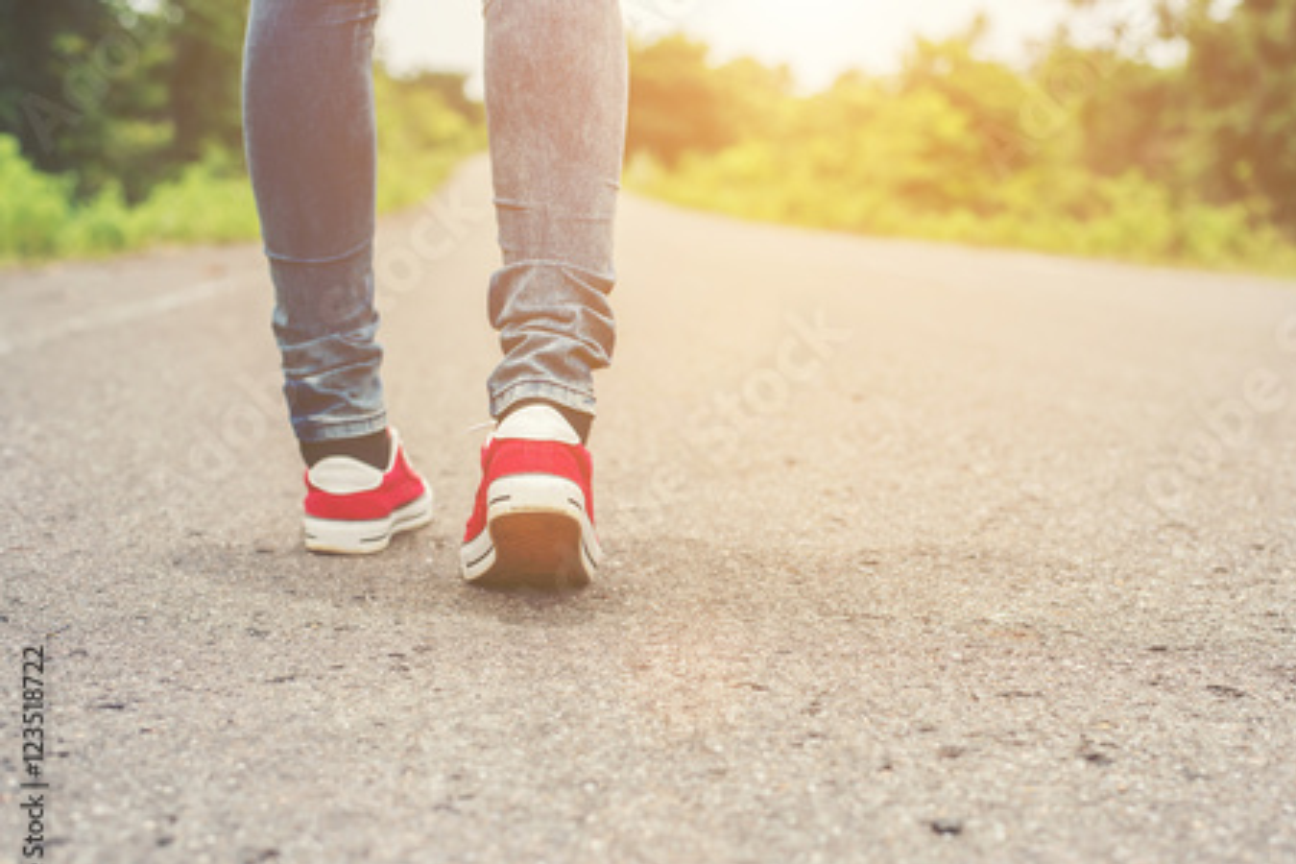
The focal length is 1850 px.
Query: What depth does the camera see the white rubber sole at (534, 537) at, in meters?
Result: 1.33 m.
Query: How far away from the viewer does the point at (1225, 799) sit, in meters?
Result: 1.09 m.
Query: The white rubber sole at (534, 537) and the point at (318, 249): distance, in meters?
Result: 0.31 m.
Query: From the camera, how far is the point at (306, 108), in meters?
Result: 1.42 m.
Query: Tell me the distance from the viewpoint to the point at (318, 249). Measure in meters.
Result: 1.45 m.
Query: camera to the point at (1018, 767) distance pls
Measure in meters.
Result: 1.12 m.
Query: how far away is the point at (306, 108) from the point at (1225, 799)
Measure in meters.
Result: 0.85 m.
